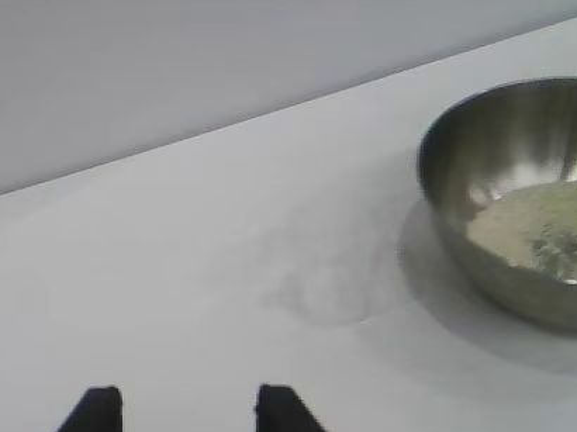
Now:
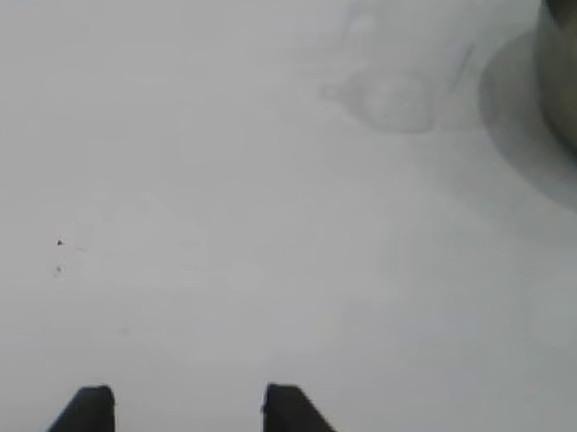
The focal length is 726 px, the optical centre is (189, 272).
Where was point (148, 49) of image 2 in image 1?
[96, 303]
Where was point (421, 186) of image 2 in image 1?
[376, 374]
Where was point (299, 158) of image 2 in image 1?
[259, 375]
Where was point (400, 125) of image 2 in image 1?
[340, 317]
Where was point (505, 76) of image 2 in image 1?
[418, 242]
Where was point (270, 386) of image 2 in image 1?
on the gripper
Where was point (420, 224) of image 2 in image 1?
[386, 414]
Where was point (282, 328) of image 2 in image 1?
out of view
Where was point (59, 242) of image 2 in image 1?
out of view
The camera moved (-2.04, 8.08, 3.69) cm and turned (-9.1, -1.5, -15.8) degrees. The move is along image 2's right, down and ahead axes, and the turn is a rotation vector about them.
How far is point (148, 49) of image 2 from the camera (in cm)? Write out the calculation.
In image 1: (96, 303)
Lens distortion: small
Without the rotation = (96, 303) rotated by (9.1, 1.5, 15.8) degrees = (125, 165)
Disparity in y = 165 − 49 = 116 px
Pixels from centre = 165 − 272 = -107 px
Depth = (focal length × move down − pixels from centre × move ahead) ÷ disparity = (726 × 8.08 − (-107) × 3.69) ÷ 116 = (5866.08 − (-394.83)) ÷ 116 = 6260.91 ÷ 116 = 54.0 cm
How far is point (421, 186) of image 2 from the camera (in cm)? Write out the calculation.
In image 1: (376, 374)
Lens distortion: small
Without the rotation = (376, 374) rotated by (9.1, 1.5, 15.8) degrees = (374, 309)
Disparity in y = 309 − 186 = 123 px
Pixels from centre = 309 − 272 = 37 px
Depth = (focal length × move down − pixels from centre × move ahead) ÷ disparity = (726 × 8.08 − 37 × 3.69) ÷ 123 = (5866.08 − 136.53) ÷ 123 = 5729.55 ÷ 123 = 46.6 cm
